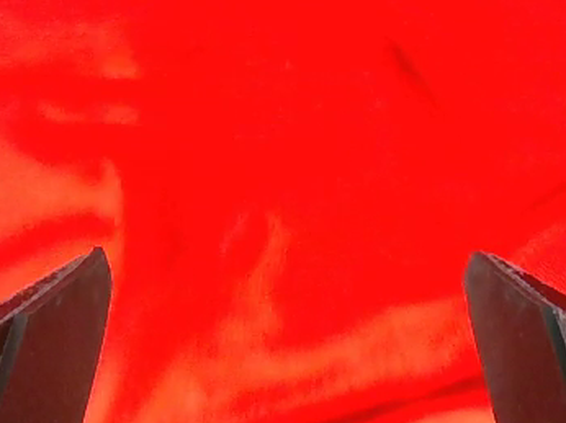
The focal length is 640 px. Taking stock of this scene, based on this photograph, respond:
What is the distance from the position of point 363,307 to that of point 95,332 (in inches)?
2.99

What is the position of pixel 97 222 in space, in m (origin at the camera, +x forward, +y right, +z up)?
(0.173, -0.050, -0.003)

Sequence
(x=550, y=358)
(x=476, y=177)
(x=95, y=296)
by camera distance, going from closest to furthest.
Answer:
(x=550, y=358) → (x=95, y=296) → (x=476, y=177)

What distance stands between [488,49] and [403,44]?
0.023 m

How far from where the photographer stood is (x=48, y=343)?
4.49 inches

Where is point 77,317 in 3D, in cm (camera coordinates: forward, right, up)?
(12.9, -4.1, -2.1)

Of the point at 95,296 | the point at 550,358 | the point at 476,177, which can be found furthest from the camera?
the point at 476,177

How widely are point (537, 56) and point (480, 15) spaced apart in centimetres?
1.9

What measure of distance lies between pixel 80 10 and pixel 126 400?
10.9 cm

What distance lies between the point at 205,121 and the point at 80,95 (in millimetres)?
32

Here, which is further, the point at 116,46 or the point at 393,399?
the point at 393,399

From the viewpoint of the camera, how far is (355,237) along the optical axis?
0.178 metres

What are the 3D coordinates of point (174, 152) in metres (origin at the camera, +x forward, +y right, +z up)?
(0.169, -0.029, 0.016)

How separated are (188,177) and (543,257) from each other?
0.102 meters

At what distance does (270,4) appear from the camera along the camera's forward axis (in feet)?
0.519

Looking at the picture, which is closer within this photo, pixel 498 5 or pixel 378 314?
pixel 498 5

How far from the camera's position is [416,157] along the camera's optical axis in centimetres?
17.2

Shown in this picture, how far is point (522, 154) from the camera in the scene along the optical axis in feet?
0.567

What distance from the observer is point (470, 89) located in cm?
16.7

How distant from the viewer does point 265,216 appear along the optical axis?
175 mm

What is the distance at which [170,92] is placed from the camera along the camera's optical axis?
16.4 centimetres

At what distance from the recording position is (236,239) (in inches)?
6.93

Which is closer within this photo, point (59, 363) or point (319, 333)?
point (59, 363)
